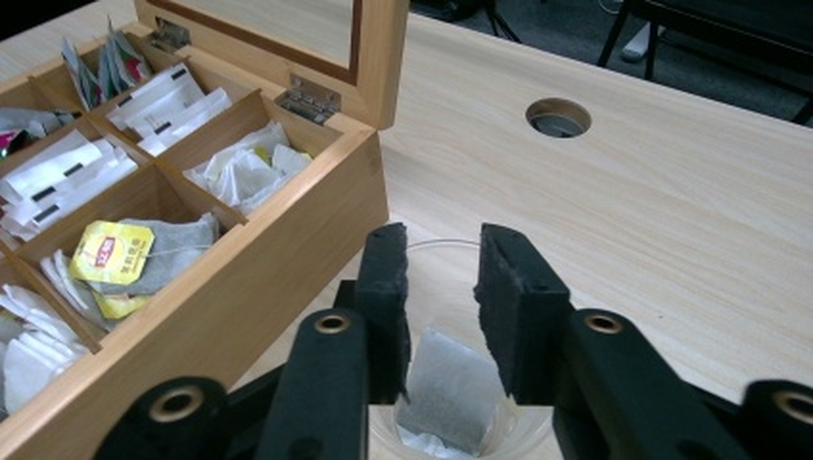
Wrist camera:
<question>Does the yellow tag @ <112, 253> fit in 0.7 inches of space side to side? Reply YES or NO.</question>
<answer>NO</answer>
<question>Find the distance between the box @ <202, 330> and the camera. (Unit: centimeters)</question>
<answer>17.5 centimeters</answer>
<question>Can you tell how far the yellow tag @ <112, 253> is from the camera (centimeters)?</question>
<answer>18.9 centimeters</answer>
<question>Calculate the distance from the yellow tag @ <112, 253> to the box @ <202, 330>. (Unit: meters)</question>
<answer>0.060 meters</answer>
